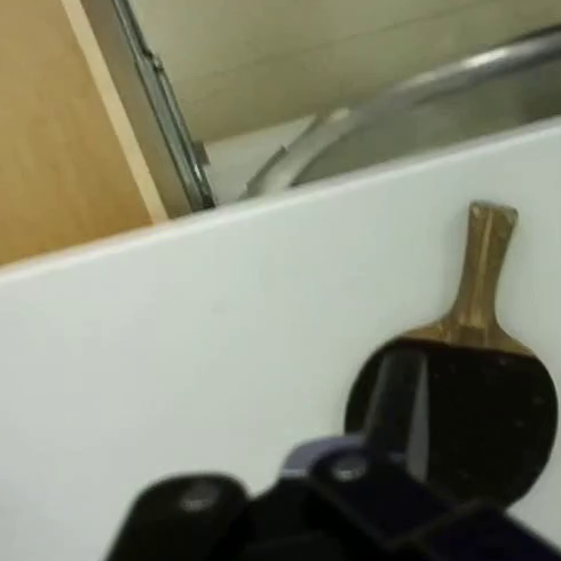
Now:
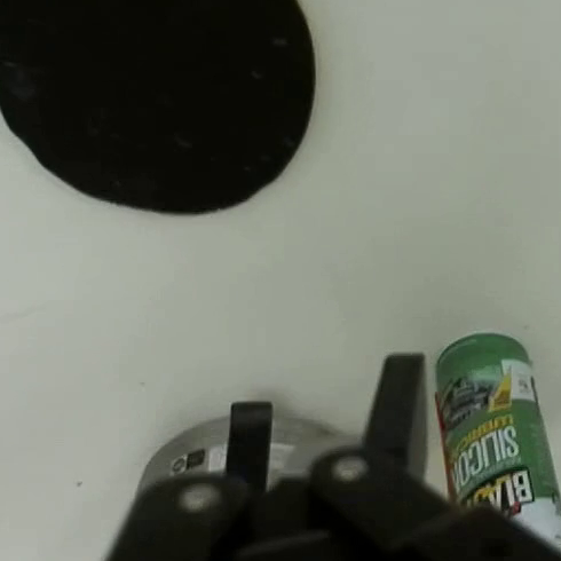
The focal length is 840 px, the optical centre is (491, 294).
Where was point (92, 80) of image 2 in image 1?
hidden
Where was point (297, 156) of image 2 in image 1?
[541, 477]
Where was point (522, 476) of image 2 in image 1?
out of view
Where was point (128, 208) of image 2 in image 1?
hidden
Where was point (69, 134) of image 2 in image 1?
hidden
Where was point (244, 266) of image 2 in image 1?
out of view
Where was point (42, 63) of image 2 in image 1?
hidden
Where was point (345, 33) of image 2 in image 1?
out of view
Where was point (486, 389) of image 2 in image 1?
out of view
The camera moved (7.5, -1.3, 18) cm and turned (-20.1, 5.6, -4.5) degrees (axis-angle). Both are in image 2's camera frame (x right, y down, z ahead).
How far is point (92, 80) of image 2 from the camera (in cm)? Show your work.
Same point in image 1: hidden, so can't triangulate
Depth by eye: about 39.4 cm
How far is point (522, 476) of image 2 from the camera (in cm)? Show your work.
Same point in image 1: out of view, so can't triangulate
Depth by eye: about 47.1 cm
